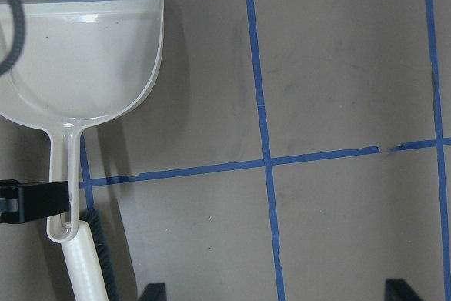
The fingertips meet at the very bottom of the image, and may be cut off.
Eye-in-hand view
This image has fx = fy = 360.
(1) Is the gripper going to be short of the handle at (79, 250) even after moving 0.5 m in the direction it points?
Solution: nope
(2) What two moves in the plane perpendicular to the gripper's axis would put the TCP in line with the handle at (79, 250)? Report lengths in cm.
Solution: It's 21.8 cm to the left and 7.8 cm down.
